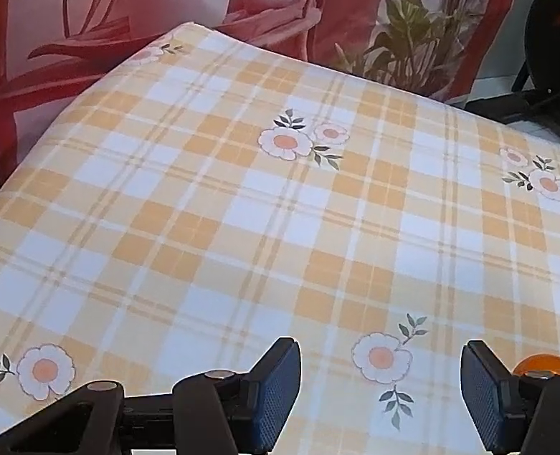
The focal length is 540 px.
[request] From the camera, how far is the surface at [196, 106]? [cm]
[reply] 39.7 centimetres from the camera.
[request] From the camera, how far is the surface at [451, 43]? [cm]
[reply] 87.5 centimetres from the camera.
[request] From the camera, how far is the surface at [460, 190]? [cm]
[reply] 36.7 centimetres from the camera.
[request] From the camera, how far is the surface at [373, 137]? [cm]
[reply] 39.8 centimetres from the camera.
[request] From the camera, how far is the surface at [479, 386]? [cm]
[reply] 11.9 centimetres from the camera.
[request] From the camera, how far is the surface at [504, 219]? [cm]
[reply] 35.0 centimetres from the camera.
